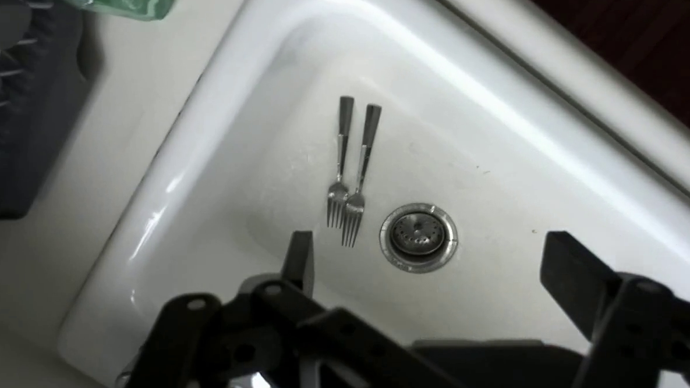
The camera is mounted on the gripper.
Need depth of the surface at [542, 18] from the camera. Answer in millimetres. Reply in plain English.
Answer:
Estimated at 362 millimeters.
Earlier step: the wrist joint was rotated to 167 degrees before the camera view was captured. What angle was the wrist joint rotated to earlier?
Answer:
The wrist joint was rotated to 167 degrees.
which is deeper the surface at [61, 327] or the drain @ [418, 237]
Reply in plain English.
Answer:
I'd go with the drain @ [418, 237].
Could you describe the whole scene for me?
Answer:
The camera looks down into a white sink where two metal forks lie side by side near a round metal drain. Black gripper fingers reach in from the bottom of the view. A dark grey object and part of something green sit on the pale surface beside the sink.
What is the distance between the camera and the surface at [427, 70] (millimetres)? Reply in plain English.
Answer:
Its depth is about 397 millimeters.
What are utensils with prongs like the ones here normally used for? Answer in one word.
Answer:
Eating
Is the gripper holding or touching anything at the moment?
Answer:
No, the gripper is open and doesn't appear to be holding anything.
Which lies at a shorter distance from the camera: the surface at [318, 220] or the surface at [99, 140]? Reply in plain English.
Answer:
That's the surface at [99, 140].
